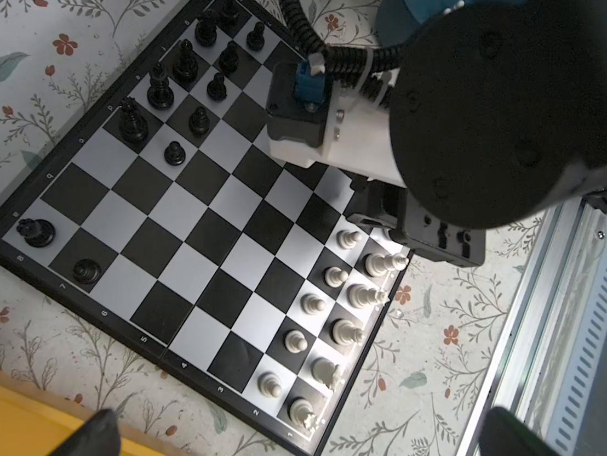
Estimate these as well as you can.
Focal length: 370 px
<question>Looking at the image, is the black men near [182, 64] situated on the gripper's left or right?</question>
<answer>left</answer>
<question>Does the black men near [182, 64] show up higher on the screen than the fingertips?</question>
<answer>yes</answer>
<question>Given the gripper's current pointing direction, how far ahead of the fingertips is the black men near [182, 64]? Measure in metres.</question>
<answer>0.258</answer>
